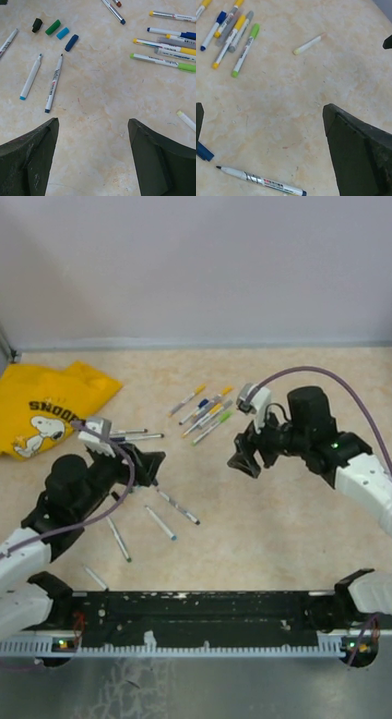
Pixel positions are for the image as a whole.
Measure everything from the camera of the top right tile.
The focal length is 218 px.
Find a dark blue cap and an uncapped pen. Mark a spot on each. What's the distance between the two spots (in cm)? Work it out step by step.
Dark blue cap: pixel (205, 152), depth ~ 29.2 cm
Uncapped pen: pixel (261, 180), depth ~ 30.0 cm
Offset across the image ~ 8.6 cm
Depth offset = 30.0 - 29.2 = 0.8 cm
Straight-line distance = sqrt(offset across the image**2 + depth offset**2) = sqrt(8.6**2 + 0.8**2) = 8.6 cm
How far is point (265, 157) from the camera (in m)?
0.328
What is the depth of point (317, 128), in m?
0.386
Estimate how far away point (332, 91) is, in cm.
44.5
